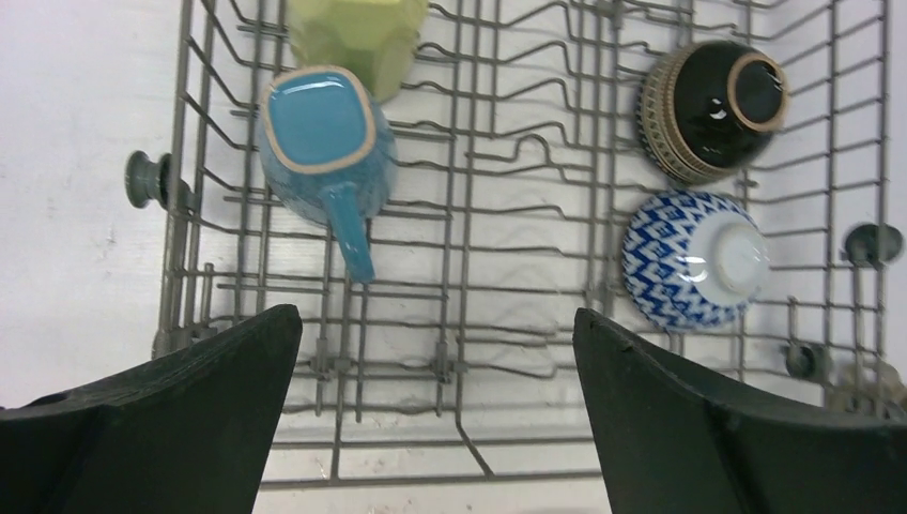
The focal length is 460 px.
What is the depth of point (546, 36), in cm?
36.3
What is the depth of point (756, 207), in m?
0.403
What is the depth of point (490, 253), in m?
0.350
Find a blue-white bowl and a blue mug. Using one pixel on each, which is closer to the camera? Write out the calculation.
Blue-white bowl: pixel (694, 241), depth ~ 32.2 cm
Blue mug: pixel (325, 138), depth ~ 21.5 cm
Depths: 21.5 < 32.2
Closer: blue mug
